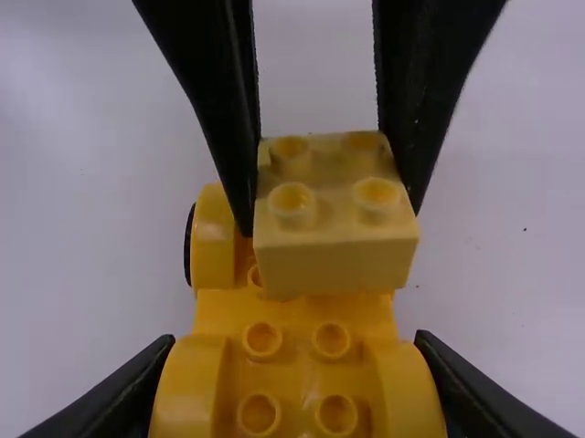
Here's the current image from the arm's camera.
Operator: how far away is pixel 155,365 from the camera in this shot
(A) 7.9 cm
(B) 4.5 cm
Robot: A
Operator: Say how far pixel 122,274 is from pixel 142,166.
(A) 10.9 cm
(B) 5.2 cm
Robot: B
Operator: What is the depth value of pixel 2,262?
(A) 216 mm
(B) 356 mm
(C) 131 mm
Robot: C
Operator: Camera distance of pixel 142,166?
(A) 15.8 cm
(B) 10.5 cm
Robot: A
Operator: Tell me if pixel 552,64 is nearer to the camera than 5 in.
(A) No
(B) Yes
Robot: A
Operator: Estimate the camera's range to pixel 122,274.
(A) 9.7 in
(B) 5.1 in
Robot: B
